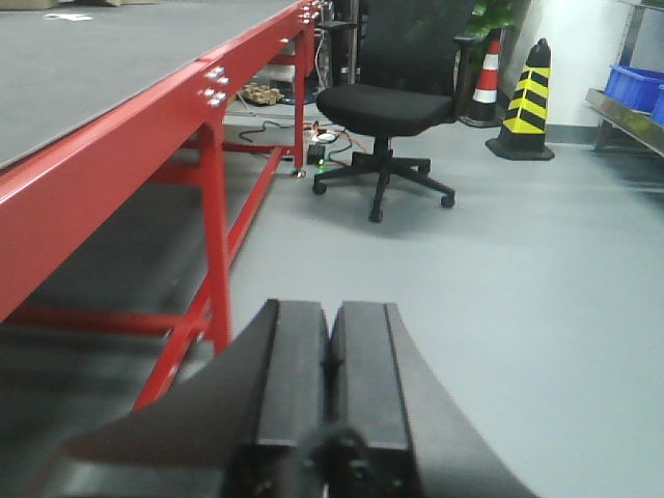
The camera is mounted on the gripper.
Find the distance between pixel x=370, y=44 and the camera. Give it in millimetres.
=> About 2266 millimetres
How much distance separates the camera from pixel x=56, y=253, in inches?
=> About 18.9 inches
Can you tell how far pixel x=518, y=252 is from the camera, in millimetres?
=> About 1908 millimetres
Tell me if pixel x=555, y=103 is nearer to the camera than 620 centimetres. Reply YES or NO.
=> YES
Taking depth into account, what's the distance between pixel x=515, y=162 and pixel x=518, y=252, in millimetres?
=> About 875 millimetres
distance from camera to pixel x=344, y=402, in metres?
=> About 0.086 metres
